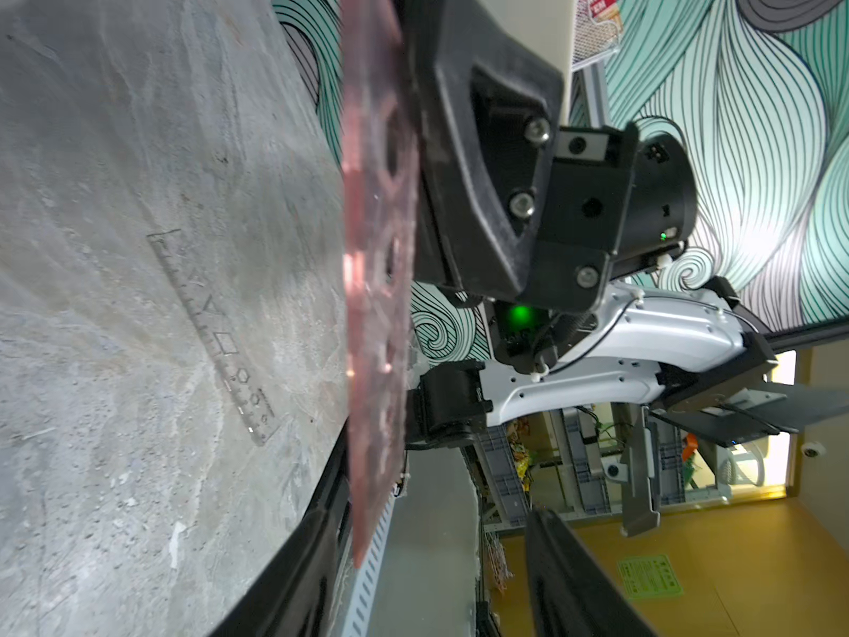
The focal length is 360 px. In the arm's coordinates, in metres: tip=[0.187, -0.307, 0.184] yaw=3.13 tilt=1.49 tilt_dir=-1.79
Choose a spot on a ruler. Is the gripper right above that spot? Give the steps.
Ruler: at (174, 253)
Going straight down, the gripper lands at: (4, 608)
Offset right in the picture ≈ -0.046 m, after correcting for the viewing angle (in raw pixels, the point is right of the landing spot)
Offset up in the picture ≈ 0.182 m
Picture right, in the arm's axes = (cos(yaw), sin(yaw)) = (cos(3.13), sin(3.13)) = (-1.000, 0.012)
Picture up, in the arm's axes = (-sin(yaw), cos(yaw)) = (-0.012, -1.000)
Move = offset right * picture right + offset up * picture up = -0.046 * (-1.000, 0.012) + 0.182 * (-0.012, -1.000) = (0.044, -0.183) m
Goal = tip + move = (0.187, -0.307) + (0.044, -0.183) = (0.231, -0.490) m
Length of the move = sqrt(0.044^2 + (-0.183)^2) = 0.188 m
Lined up (within 0.02 m)? 0.188 >= 0.02, so no
